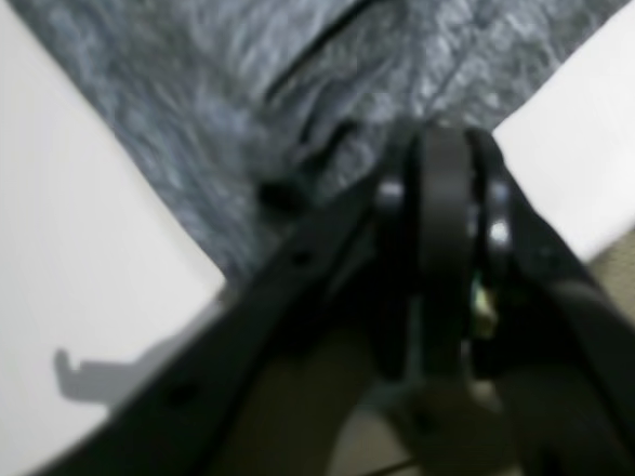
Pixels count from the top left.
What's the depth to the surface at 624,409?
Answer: approximately 5.6 cm
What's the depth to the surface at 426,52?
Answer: approximately 12.5 cm
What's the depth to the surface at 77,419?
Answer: approximately 18.3 cm
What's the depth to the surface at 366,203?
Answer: approximately 9.9 cm
